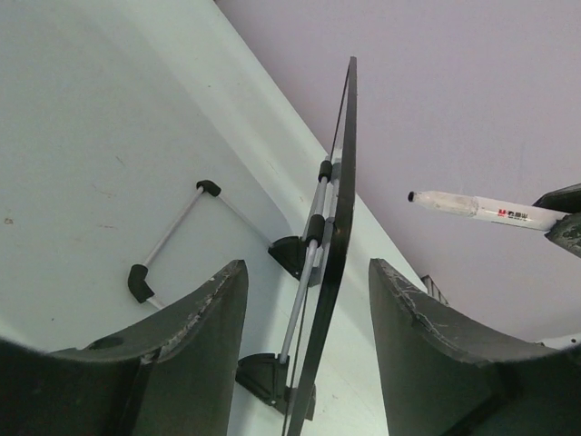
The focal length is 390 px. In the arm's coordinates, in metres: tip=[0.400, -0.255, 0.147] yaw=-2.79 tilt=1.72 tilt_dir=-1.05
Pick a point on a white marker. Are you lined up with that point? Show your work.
White marker: at (487, 209)
Spot straight below the gripper: (104, 400)
Offset right in the picture: about 0.047 m
Offset up in the picture: about 0.029 m
Picture right, in the arm's axes = (cos(yaw), sin(yaw)) = (cos(-2.79), sin(-2.79)) = (-0.939, -0.344)
Picture up, in the arm's axes = (-sin(yaw), cos(yaw)) = (0.344, -0.939)
Move = offset right * picture right + offset up * picture up = 0.047 * (-0.939, -0.344) + 0.029 * (0.344, -0.939) = (-0.034, -0.043) m
Target = tip + move = (0.400, -0.255) + (-0.034, -0.043) = (0.366, -0.298) m
Distance to move = sqrt((-0.034)^2 + (-0.043)^2) = 0.055 m
Lined up (within 0.02 m)? 0.055 >= 0.02, so no
